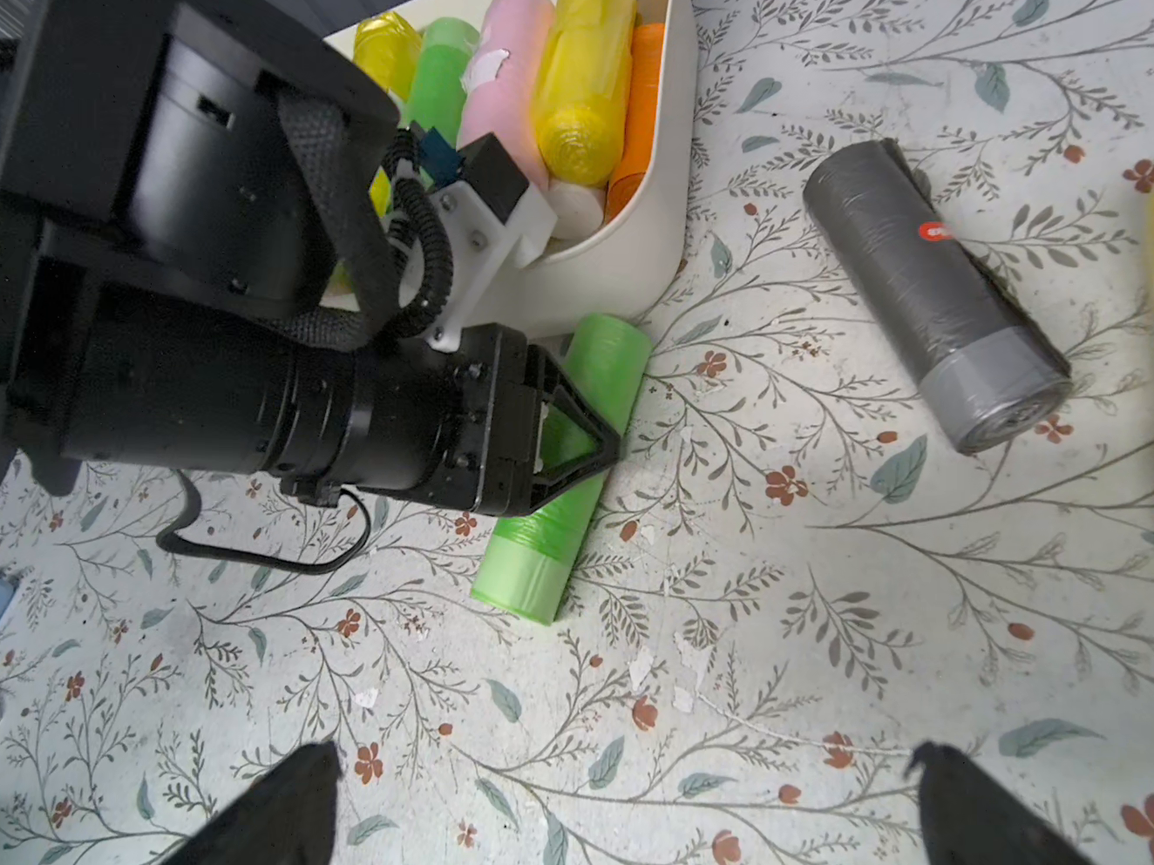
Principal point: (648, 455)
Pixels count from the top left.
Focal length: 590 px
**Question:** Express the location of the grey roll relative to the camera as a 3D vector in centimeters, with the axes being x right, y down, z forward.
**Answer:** (12.7, -5.9, 24.4)

